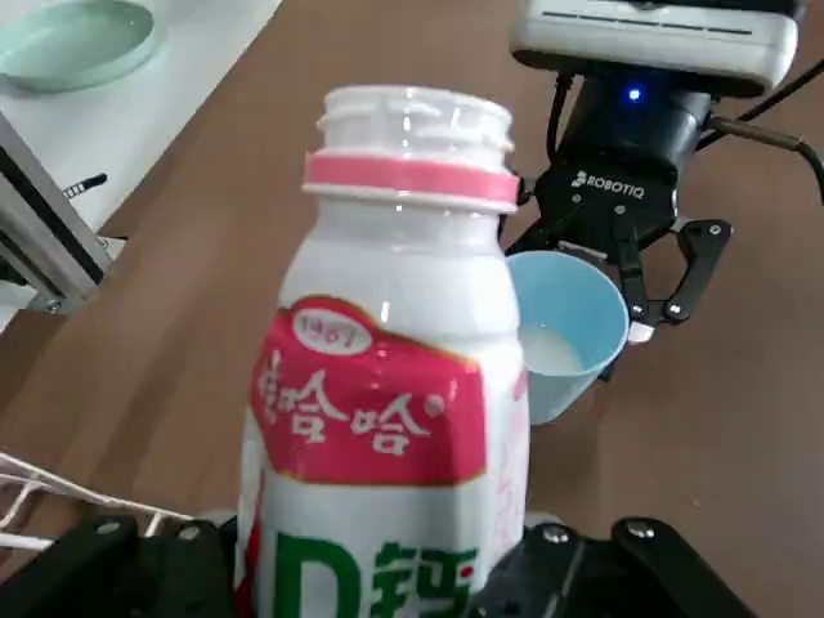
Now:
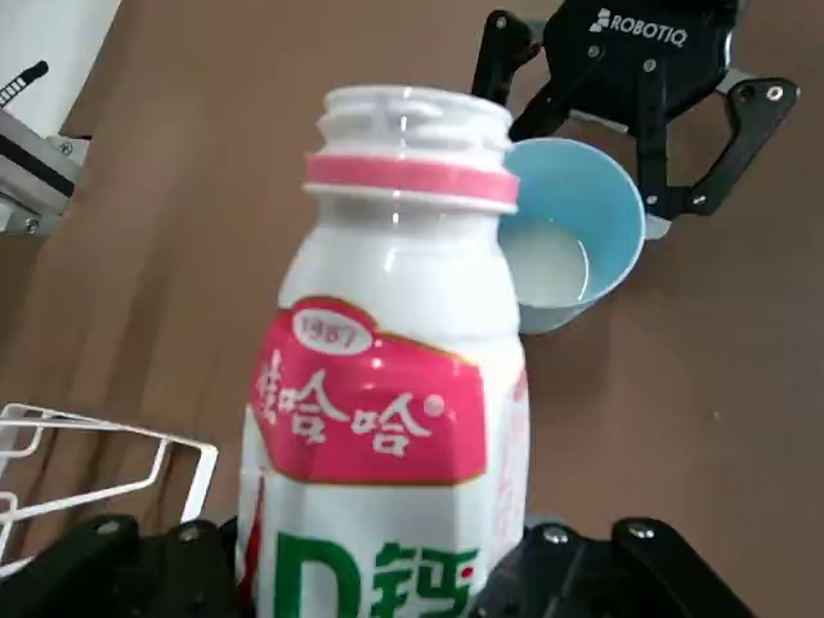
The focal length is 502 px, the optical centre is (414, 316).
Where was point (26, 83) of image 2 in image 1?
[84, 188]
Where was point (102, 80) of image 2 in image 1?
[145, 195]
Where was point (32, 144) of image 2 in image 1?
[78, 229]
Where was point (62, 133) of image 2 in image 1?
[100, 233]
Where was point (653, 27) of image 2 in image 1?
[619, 185]
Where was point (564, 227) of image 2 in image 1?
[555, 331]
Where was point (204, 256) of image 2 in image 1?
[220, 344]
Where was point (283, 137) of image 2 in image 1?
hidden
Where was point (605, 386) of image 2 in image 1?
[598, 476]
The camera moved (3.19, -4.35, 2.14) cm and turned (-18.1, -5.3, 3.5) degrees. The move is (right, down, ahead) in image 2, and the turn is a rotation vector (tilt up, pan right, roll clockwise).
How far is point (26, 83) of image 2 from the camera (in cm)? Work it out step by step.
Same point in image 1: (84, 188)
Lens distortion: small
With the camera's turn undone = (84, 188) rotated by (18.1, 5.3, -3.5) degrees = (96, 34)
Disparity in x = 96 - 26 = 70 px
Pixels from centre = 96 - 414 = -318 px
Depth = (focal length * move right - pixels from centre * move ahead) / disparity = (502 * 3.19 - (-318) * 2.14) / 70 = (1601.38 - (-680.52)) / 70 = 2281.9 / 70 = 32.6 cm
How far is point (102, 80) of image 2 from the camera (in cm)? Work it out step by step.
Same point in image 1: (145, 195)
Lens distortion: small
With the camera's turn undone = (145, 195) rotated by (18.1, 5.3, -3.5) degrees = (160, 36)
Disparity in x = 160 - 102 = 58 px
Pixels from centre = 160 - 414 = -254 px
Depth = (focal length * move right - pixels from centre * move ahead) / disparity = (502 * 3.19 - (-254) * 2.14) / 58 = (1601.38 - (-543.56)) / 58 = 2144.94 / 58 = 37.0 cm
